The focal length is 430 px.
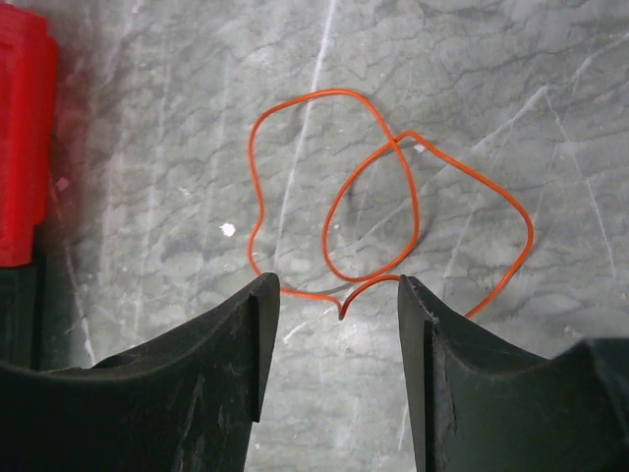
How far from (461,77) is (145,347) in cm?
13.0

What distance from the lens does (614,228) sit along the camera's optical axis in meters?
0.134

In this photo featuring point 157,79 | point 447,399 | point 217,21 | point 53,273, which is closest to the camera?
point 447,399

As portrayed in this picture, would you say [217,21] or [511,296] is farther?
[217,21]

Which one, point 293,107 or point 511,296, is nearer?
point 511,296

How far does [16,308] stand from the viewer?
0.239m

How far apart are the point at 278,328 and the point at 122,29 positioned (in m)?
0.160

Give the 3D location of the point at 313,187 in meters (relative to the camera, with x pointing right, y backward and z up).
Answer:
(0.000, -0.181, 0.021)

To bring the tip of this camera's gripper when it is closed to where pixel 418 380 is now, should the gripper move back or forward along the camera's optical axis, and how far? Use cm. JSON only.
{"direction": "back", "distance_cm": 4.9}

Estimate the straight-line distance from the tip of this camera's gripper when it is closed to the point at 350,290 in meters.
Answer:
0.035

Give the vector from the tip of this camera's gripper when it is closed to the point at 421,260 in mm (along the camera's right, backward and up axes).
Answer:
(34, -17, 8)

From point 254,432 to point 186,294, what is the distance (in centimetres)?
8.0

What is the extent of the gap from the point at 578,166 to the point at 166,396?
13.9 cm

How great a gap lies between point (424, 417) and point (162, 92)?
183 mm

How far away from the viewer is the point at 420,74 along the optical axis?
0.153 meters

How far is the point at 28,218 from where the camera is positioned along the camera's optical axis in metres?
0.224

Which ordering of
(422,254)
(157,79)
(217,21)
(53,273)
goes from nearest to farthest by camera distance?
(422,254), (217,21), (157,79), (53,273)

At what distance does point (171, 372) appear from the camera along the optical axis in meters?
0.072

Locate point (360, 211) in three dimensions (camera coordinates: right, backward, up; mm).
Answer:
(19, -174, 10)

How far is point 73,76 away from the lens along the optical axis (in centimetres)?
23.0

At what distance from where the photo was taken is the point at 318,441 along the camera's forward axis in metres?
0.207

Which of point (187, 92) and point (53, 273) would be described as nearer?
point (187, 92)

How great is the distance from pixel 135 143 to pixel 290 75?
93 millimetres

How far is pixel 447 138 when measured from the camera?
0.501 feet

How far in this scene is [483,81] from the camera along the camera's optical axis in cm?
14.3

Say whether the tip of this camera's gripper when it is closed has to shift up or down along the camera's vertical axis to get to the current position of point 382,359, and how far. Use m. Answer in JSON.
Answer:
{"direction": "down", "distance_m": 0.035}

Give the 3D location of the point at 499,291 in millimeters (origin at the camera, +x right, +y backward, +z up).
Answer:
(70, -155, -21)
